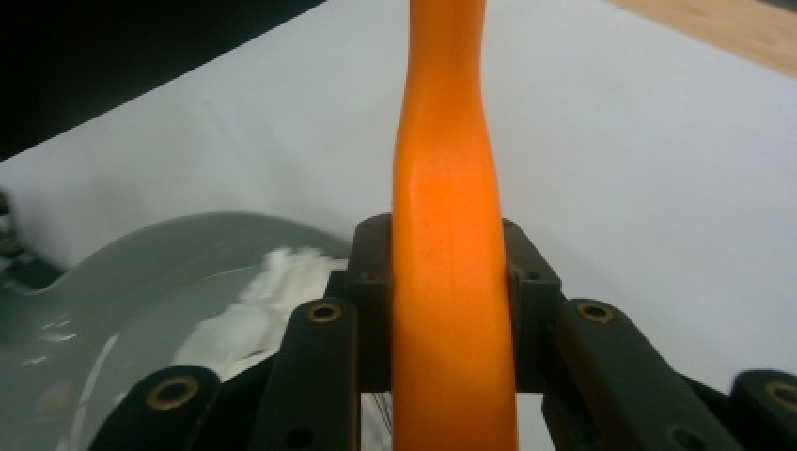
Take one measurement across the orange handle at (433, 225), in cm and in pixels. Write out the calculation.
Real span ≈ 2.3 cm
Edges: (391, 225), (500, 225)
Apparent span = 500 - 391 = 109 px
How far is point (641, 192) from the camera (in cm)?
22.2
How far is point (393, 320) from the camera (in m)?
0.080
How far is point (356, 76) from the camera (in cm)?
30.7
